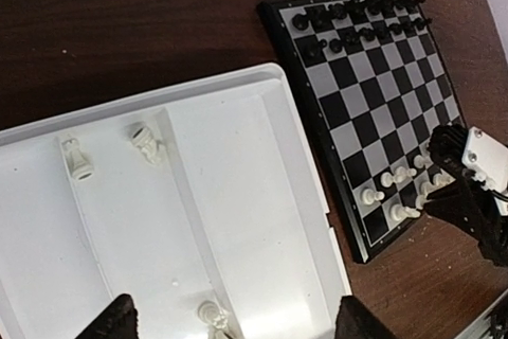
Is the white tray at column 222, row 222 right of the gripper or left of it? For alignment with the white tray, the direction of travel is left.
Q: lateral offset of the tiny white plastic chessman at column 368, row 196 from the end effector's fingertips. The side offset from the fingertips to the tiny white plastic chessman at column 368, row 196 works out to 0.131 m right.
So is the board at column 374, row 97 left of the fingers, or right of them? Measured against the claw, the board lies right.
How far in the gripper's pointing direction does the white tray lie beyond the fingertips? Measured along the approach axis, the fingertips are short of the white tray by 0.168 m.
